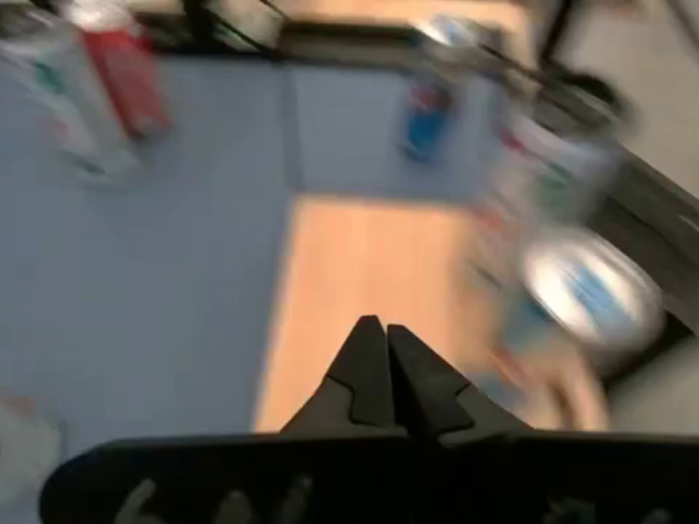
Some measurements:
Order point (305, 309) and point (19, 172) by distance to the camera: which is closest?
point (305, 309)
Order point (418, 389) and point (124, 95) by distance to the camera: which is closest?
point (418, 389)
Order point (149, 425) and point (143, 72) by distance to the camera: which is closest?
point (149, 425)
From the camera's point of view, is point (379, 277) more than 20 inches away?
no
